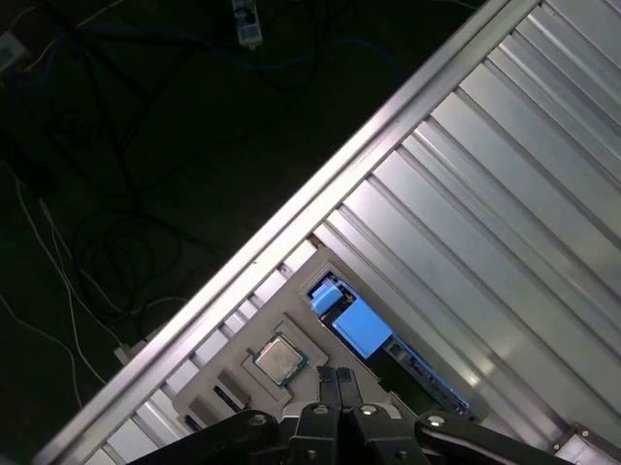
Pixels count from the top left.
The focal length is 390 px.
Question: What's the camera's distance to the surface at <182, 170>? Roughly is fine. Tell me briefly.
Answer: Looks like 1.2 m.

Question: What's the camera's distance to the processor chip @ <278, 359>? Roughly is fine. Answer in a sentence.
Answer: It's roughly 0.3 m from the lens.

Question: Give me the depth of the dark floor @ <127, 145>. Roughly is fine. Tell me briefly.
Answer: 1.2 m or so.

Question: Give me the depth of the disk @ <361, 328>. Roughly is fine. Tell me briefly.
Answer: Roughly 0.2 m.

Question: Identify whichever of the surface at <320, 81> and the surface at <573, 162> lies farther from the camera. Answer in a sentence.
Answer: The more distant is the surface at <320, 81>.

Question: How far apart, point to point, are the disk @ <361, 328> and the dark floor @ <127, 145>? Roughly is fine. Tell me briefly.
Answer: 1.2 m

